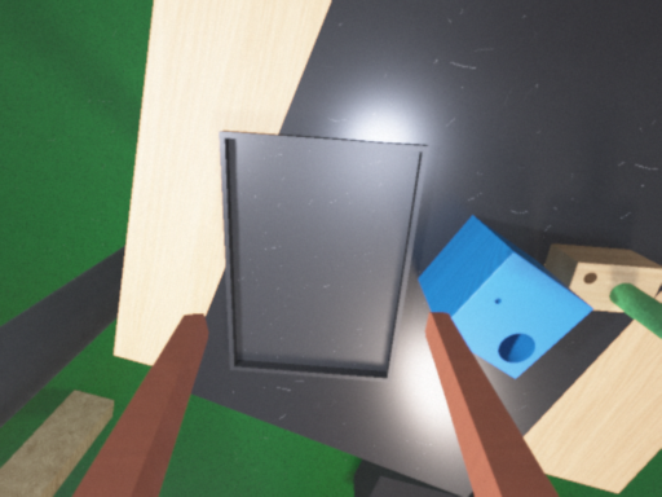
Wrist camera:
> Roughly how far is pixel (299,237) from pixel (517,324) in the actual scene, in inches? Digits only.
7
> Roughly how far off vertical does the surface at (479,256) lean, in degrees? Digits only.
0
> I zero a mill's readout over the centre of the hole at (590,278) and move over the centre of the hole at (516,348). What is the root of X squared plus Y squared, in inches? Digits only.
3
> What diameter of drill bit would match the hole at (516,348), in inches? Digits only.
1
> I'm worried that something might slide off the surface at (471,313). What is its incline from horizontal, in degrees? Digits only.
0
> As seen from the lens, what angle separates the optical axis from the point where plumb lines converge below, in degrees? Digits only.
22
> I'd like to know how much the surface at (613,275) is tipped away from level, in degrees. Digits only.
0
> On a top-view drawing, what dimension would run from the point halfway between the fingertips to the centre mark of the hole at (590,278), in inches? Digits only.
8
